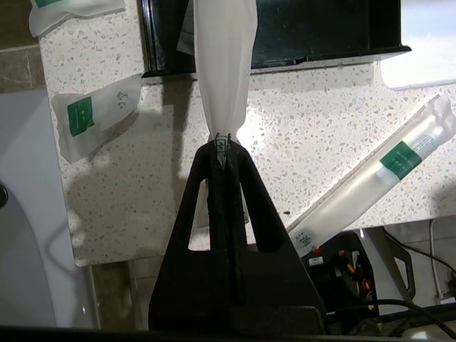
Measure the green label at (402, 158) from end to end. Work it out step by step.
Real size ≈ 2.8 cm
Edge pixels: (390, 170), (412, 150)
Size in the image = √((412 - 390)² + (170 - 150)²) = 30 px
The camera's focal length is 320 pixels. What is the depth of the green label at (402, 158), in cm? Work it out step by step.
Depth = focal length · real size / size in the image = 320 · 2.8 / 30 = 29.9 cm
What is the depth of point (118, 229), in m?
0.314
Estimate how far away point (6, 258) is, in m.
0.937
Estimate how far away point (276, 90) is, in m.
0.304
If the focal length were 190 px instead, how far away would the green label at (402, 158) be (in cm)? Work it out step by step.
Depth = focal length · real size / size in the image = 190 · 2.8 / 30 = 17.7 cm
